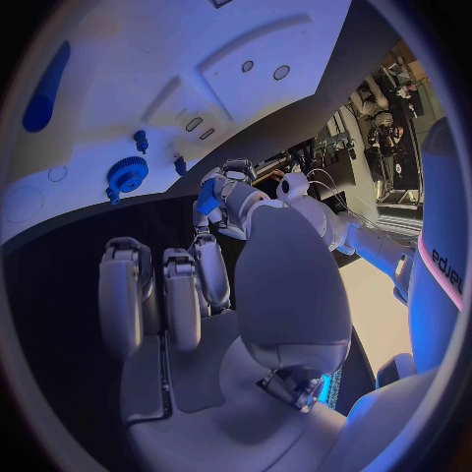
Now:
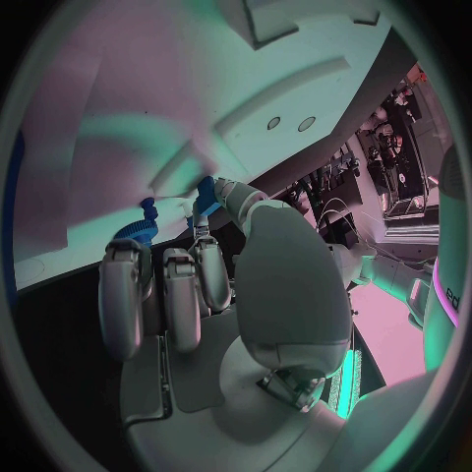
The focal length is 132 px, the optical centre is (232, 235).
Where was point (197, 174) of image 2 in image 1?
[184, 108]
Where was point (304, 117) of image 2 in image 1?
[277, 65]
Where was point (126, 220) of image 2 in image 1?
[120, 154]
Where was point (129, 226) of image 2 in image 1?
[122, 161]
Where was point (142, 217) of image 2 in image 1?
[134, 152]
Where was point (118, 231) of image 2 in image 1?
[112, 166]
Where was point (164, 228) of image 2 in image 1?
[154, 172]
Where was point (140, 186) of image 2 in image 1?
[134, 116]
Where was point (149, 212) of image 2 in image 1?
[141, 142]
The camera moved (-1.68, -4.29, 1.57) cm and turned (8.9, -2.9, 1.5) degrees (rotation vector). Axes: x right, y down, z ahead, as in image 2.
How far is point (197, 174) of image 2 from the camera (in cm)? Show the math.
Same point in image 1: (184, 108)
Lens distortion: too large to triangulate
Depth ≈ 10.9 cm
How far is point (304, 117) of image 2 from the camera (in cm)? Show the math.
Same point in image 1: (277, 65)
Lens distortion: too large to triangulate
Depth ≈ 9.3 cm
